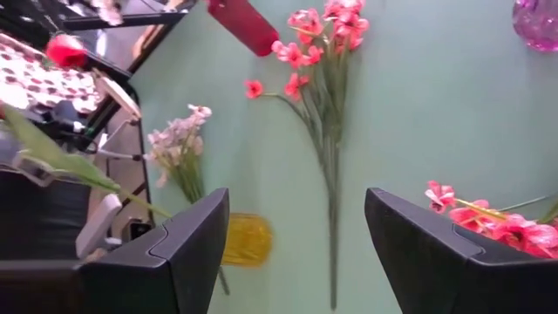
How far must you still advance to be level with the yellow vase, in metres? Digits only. 0.189
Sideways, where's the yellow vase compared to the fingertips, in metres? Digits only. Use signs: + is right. -0.045
